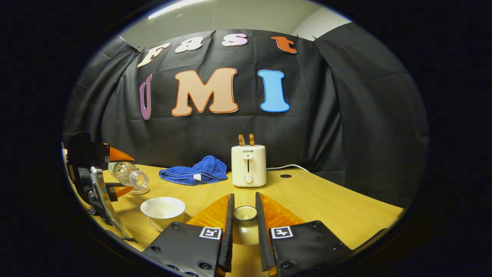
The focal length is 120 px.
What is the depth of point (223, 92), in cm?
64.8
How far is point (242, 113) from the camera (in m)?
0.671
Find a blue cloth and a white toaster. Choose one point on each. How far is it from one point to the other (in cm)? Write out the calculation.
Blue cloth: at (207, 171), depth ≈ 54.3 cm
White toaster: at (248, 156), depth ≈ 44.1 cm
Gap in the image plane ≈ 21.4 cm
Depth gap = 54.3 − 44.1 = 10.2 cm
Total distance = √(gap in the image plane² + depth gap²) = √(21.4² + 10.2²) = 23.7 cm
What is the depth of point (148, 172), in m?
0.533
